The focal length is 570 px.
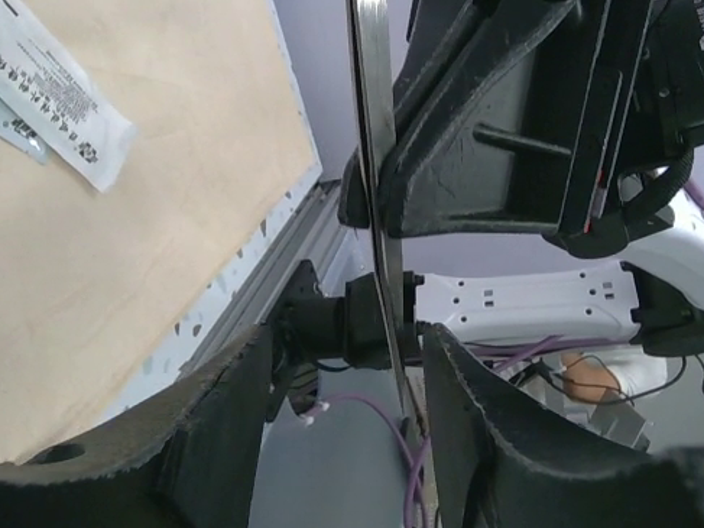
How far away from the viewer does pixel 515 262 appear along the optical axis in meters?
0.83

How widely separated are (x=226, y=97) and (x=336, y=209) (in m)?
0.30

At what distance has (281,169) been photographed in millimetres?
641

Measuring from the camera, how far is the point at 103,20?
380 mm

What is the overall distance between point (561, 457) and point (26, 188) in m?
0.32

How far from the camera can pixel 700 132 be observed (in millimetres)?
233

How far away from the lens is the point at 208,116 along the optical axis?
19.65 inches

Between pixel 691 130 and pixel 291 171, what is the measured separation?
1.610 feet

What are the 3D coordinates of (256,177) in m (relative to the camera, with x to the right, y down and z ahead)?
(-0.097, -0.089, 0.577)

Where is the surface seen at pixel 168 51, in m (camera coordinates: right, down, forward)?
(-0.147, -0.170, 0.449)

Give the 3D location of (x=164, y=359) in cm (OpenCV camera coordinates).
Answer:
(-13.5, 6.8, 41.5)

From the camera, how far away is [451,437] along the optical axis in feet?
0.31

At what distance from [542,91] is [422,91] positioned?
5.6 cm

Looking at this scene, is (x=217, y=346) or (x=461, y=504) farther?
(x=217, y=346)

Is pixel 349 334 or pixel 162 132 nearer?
pixel 162 132

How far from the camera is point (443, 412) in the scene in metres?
0.10

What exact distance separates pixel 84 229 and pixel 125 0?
0.587 feet

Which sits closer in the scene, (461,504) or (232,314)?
(461,504)

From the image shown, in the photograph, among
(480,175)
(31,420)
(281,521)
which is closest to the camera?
(480,175)

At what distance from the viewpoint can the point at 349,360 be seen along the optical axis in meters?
0.55

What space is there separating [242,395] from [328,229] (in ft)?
2.17

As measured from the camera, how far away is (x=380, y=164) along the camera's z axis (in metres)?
0.11

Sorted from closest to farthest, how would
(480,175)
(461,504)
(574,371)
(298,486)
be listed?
1. (461,504)
2. (480,175)
3. (298,486)
4. (574,371)
